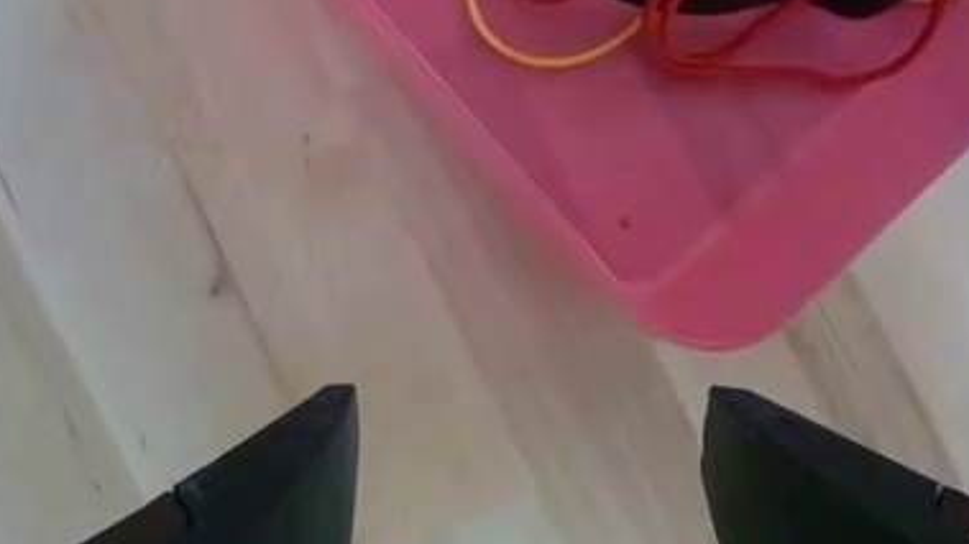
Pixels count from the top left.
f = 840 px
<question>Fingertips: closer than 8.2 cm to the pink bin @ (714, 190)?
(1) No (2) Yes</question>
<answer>1</answer>
